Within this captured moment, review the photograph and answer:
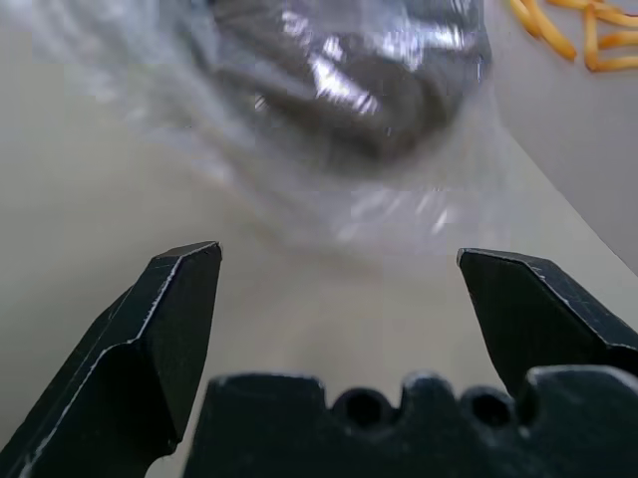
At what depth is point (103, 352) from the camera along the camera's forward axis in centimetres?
5.6

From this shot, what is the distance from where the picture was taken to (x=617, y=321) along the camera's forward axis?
0.062m

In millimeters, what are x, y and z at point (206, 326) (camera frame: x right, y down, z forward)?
(-24, 20, 88)

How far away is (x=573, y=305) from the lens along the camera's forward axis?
0.213ft

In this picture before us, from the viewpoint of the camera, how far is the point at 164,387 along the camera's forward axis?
0.205 feet

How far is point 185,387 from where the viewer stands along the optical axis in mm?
70

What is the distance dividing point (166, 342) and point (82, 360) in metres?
0.012

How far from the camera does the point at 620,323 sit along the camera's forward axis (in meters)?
0.061

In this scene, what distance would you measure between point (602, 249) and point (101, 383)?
10.94 inches

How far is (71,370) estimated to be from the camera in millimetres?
55

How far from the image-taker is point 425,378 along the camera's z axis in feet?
0.197

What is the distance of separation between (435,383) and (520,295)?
30 mm

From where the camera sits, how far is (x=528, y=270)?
0.244 ft

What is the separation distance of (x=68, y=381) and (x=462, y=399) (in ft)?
0.184

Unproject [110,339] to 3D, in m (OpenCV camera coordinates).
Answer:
(-0.030, 0.015, 0.058)

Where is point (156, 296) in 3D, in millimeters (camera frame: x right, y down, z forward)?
(-26, 10, 66)

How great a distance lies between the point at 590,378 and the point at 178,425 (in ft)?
0.209
